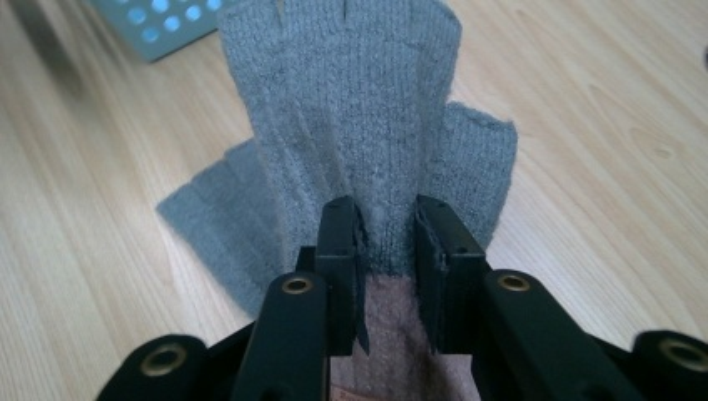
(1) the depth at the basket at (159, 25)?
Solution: ~0.223 m
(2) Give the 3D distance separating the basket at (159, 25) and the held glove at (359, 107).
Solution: ~0.191 m
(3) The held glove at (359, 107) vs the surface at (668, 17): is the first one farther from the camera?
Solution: nope
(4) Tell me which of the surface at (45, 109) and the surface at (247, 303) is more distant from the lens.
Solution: the surface at (45, 109)
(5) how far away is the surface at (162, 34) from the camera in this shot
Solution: ~0.230 m
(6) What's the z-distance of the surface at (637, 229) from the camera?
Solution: ~0.218 m
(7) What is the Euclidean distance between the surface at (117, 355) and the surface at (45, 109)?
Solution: ~0.165 m
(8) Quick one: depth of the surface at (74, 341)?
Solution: ~0.192 m
